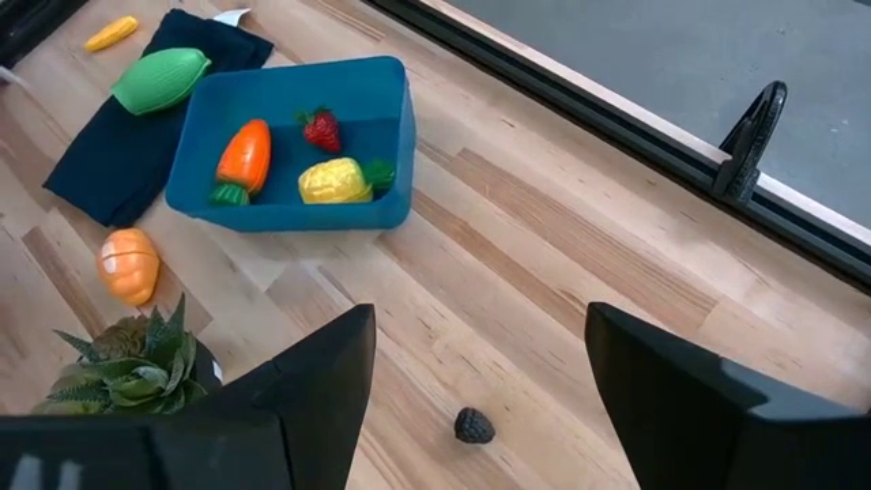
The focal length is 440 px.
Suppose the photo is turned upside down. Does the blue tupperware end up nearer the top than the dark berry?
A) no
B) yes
A

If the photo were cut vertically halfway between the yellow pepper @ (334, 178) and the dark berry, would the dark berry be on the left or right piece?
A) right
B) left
A

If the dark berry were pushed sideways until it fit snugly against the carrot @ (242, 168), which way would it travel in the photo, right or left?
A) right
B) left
B

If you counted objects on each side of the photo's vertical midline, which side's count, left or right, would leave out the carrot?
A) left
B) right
B

